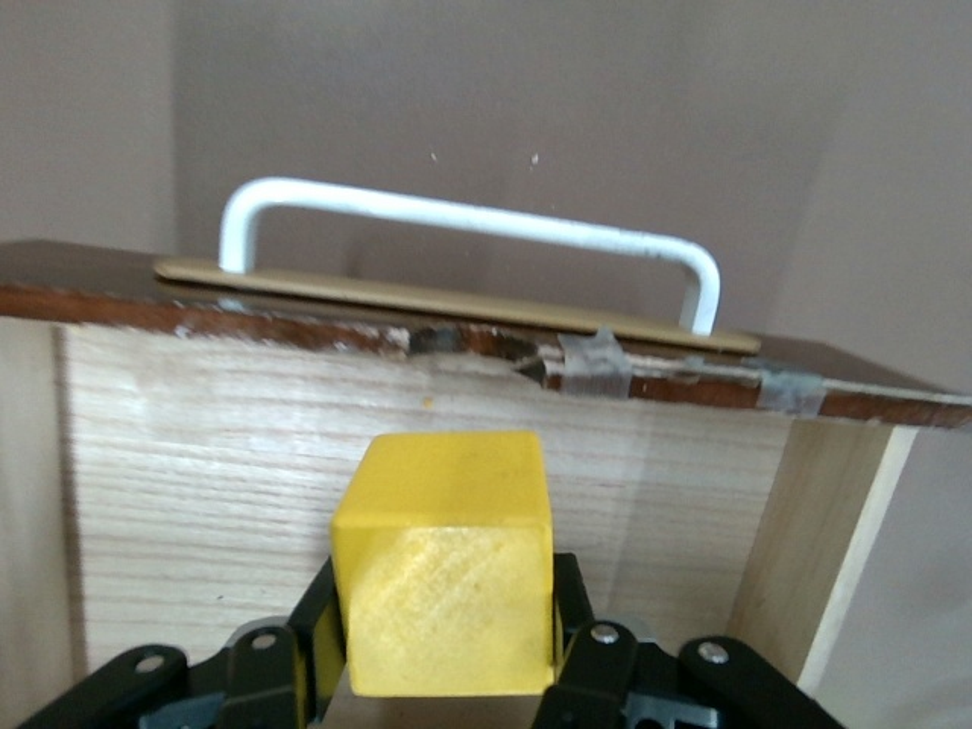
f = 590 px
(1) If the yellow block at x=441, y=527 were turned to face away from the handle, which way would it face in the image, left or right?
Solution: Right
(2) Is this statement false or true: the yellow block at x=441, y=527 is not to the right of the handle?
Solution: False
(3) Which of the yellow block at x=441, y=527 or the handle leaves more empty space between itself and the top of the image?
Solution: The yellow block
